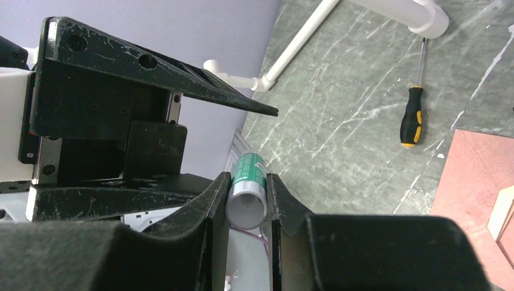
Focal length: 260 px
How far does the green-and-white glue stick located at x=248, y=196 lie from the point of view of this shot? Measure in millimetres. approximately 119 mm
